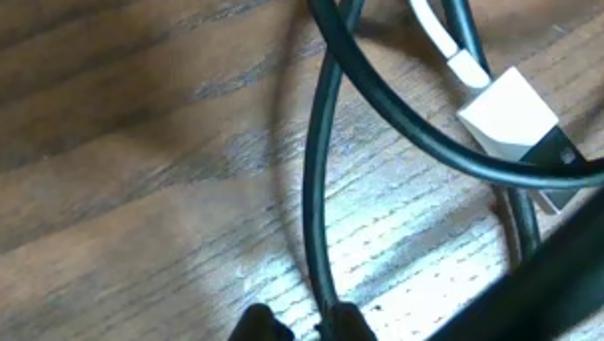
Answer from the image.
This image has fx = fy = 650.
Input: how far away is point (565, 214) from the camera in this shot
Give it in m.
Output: About 0.156 m.
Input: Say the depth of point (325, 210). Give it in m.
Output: Point (325, 210) sits about 0.147 m away.
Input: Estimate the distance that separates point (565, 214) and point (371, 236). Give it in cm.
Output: Straight line: 4.7 cm.
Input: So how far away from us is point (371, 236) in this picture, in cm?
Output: I'd say 15.0 cm.
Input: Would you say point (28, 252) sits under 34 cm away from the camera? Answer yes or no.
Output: Yes
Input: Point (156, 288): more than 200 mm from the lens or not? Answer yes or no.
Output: No
